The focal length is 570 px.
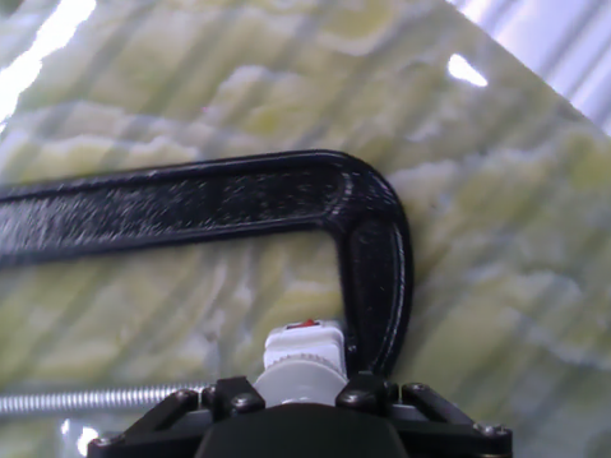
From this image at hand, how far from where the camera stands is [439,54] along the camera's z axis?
31.8 centimetres

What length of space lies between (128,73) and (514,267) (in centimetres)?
24.2

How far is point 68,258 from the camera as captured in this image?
13.01 inches

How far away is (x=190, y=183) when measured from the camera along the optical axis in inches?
12.36

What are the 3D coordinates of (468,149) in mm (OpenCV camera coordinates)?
(91, -44, 319)

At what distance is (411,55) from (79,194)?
0.198m

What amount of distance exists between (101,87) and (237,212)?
10.7cm

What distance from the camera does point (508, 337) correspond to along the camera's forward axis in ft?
1.055

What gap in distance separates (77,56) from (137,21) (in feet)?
0.130

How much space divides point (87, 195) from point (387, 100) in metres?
0.173

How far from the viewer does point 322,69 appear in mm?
321

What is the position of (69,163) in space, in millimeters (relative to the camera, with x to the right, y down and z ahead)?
(-134, -37, 329)

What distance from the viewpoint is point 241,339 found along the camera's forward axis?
32.8 centimetres

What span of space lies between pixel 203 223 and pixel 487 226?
157 millimetres

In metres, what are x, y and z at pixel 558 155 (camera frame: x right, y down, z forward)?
(0.139, -0.041, 0.317)

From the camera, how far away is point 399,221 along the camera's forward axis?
307 millimetres

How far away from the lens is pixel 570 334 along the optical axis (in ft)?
1.050

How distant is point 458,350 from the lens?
0.323m
